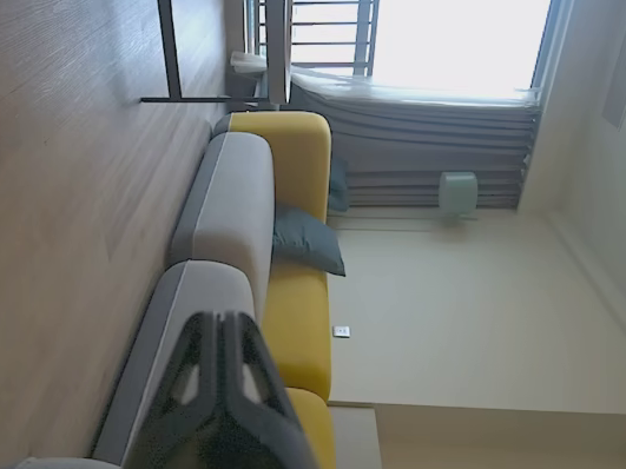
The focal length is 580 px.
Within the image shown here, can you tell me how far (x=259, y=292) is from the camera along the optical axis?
216.3cm

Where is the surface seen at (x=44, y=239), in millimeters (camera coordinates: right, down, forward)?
(-531, 9, 1077)

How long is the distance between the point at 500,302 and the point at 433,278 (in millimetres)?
379

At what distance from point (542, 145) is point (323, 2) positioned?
1.637 meters

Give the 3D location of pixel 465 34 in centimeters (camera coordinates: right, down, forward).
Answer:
(91.8, -123.4, 373.5)

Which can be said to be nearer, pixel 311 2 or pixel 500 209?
pixel 311 2

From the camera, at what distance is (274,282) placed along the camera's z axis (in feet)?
8.885

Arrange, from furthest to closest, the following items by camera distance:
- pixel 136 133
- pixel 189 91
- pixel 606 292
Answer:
pixel 606 292 > pixel 189 91 > pixel 136 133

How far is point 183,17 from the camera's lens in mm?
2267

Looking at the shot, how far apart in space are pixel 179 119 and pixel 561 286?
2332 millimetres

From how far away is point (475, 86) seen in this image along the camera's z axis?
152.31 inches

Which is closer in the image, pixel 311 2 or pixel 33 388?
pixel 33 388

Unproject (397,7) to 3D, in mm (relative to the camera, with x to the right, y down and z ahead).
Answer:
(501, -1390, 3659)

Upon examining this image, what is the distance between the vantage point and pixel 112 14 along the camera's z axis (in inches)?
58.06

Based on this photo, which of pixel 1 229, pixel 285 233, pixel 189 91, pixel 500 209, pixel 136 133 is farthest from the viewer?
pixel 500 209

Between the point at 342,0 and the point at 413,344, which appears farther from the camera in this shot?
the point at 342,0

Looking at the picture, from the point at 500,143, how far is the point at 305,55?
1.366m

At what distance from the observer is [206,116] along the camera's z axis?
9.393 ft

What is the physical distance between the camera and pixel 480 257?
3.624 m

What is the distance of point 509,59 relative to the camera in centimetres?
380.7

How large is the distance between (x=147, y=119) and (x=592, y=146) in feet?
9.403

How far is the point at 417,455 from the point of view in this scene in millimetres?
2644

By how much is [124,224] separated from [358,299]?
1.829 meters
